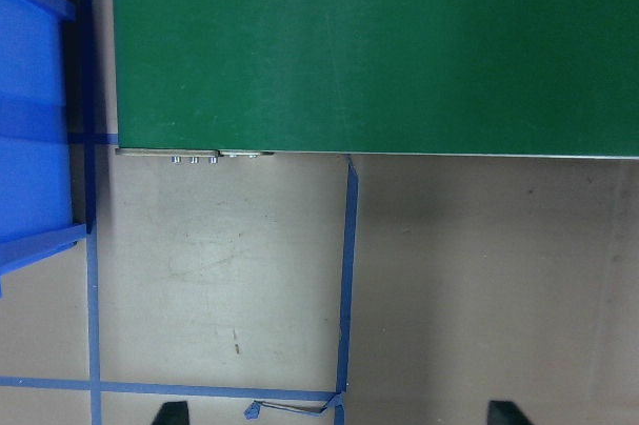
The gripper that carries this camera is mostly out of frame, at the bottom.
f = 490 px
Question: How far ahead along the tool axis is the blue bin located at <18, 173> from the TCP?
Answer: 209 mm.

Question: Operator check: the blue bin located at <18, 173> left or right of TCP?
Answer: Left.

